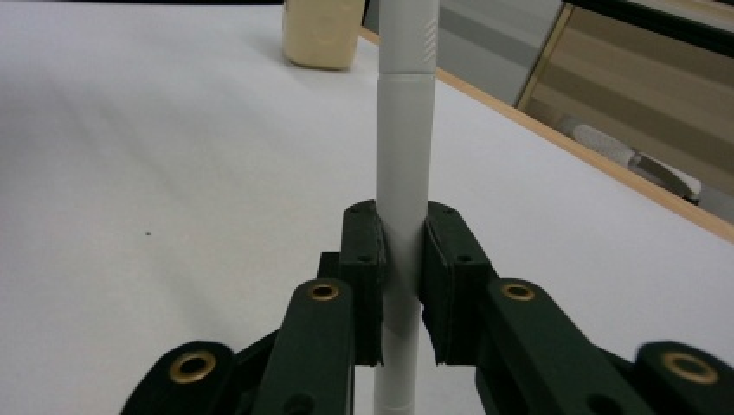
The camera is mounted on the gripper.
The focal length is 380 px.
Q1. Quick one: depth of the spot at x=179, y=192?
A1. 9.5 inches from the camera.

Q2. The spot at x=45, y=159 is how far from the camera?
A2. Estimated at 9.5 inches.

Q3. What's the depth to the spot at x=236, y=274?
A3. 8.0 inches, roughly.

